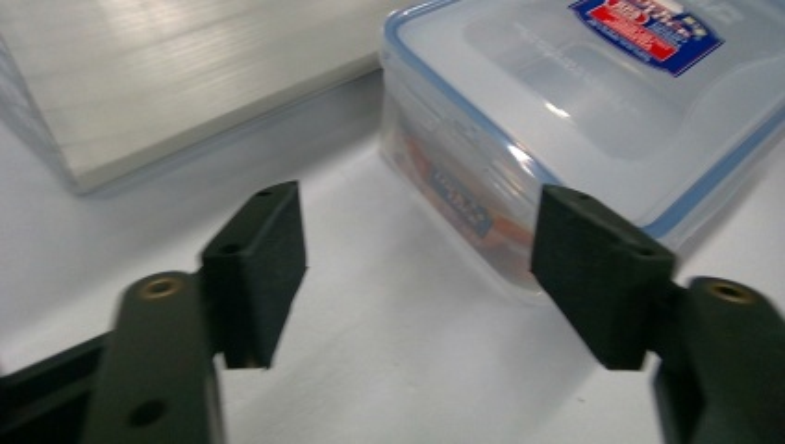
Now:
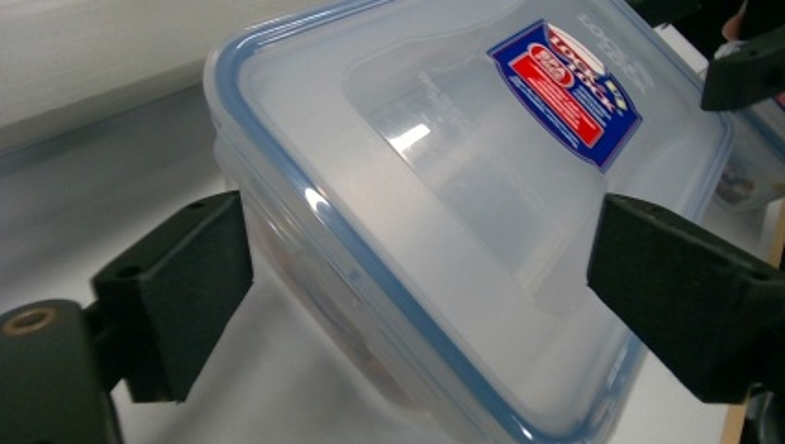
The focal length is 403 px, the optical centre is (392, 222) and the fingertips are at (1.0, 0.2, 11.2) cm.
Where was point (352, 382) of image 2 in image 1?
[470, 265]
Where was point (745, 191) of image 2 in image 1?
out of view
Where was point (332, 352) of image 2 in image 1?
[455, 243]
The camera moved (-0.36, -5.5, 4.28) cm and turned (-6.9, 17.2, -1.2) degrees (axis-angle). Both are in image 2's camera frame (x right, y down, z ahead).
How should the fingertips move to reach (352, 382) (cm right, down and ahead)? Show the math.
Same point in image 1: (470, 265)
Lens distortion: small
Without the rotation = (470, 265) rotated by (6.9, -17.2, 1.2) degrees = (347, 216)
Parallax in y = 216 − 382 = -166 px
Pixels from centre = 216 − 222 = -6 px
Depth = (focal length × move down − pixels from centre × move ahead) ÷ parallax = (403 × (-5.5) − (-6) × 4.28) ÷ (-166) = (-2216.5 − (-25.68)) ÷ (-166) = -2190.82 ÷ (-166) = 13.2 cm
Right of the camera = (x − centre x) × depth ÷ focal length = (352 − 392) × 13.2 ÷ 403 = -1.3 cm
Down from the camera = (y − centre y) × depth ÷ focal length = (382 − 222) × 13.2 ÷ 403 = 5.2 cm
Offset = (right, down, depth) − fingertips = (-1.3, 5.2, 13.2) − (1.0, 0.2, 11.2) = (-2.3, 5.0, 2.0) cm
Between the fingers? no
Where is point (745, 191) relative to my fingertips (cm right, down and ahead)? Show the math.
Same point in image 1: out of view, so can't triangulate
Estimated depth ≈ 26.0 cm
Right of the camera ≈ 23.0 cm
Down from the camera ≈ -2.0 cm
Offset = (right, down, depth) − fingertips = (23.0, -2.0, 26.0) − (1.0, 0.2, 11.2) = (22.0, -2.2, 14.8) cm
Between the fingers? no
